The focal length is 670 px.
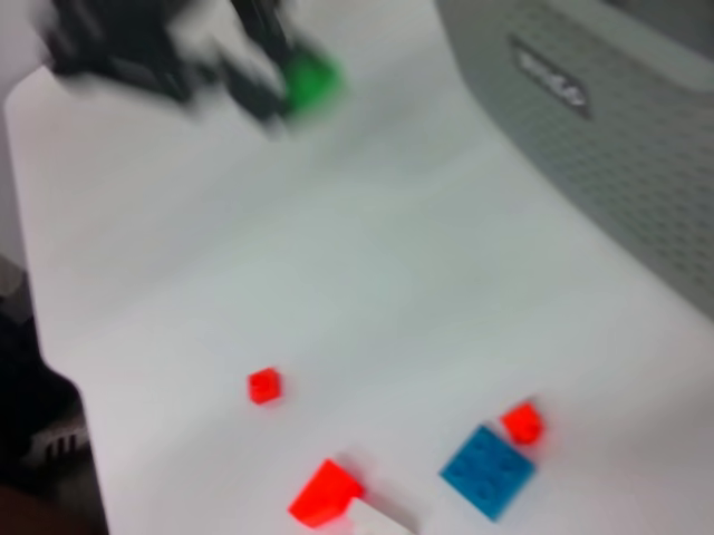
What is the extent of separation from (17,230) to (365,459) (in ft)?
2.24

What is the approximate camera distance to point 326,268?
1.380ft

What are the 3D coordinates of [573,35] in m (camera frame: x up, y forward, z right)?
(0.085, 0.246, 0.076)

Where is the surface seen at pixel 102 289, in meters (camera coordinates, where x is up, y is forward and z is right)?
(-0.014, 0.497, -0.191)

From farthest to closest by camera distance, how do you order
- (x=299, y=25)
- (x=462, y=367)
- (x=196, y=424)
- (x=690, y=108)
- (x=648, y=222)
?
(x=299, y=25)
(x=196, y=424)
(x=462, y=367)
(x=648, y=222)
(x=690, y=108)

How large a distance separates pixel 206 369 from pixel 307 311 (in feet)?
0.24

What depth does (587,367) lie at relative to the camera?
1.063ft

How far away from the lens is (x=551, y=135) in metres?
0.33

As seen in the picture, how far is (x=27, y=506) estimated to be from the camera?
124.4cm

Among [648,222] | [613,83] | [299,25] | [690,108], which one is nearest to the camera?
[690,108]

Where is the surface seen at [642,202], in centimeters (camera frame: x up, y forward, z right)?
(2.8, 28.1, 11.5)

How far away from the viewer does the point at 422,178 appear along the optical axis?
16.83 inches

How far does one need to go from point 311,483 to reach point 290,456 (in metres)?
0.03

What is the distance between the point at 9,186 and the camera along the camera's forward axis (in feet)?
2.64

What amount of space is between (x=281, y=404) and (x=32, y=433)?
4.183 ft

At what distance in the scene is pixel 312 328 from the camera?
1.315 ft

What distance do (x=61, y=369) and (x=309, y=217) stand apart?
0.661 feet

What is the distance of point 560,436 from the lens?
0.31 metres

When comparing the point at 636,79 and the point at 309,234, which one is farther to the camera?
the point at 309,234

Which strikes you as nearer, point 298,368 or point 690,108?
point 690,108

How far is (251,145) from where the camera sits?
51.4 cm

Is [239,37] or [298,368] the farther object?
[239,37]

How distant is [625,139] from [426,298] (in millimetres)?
150
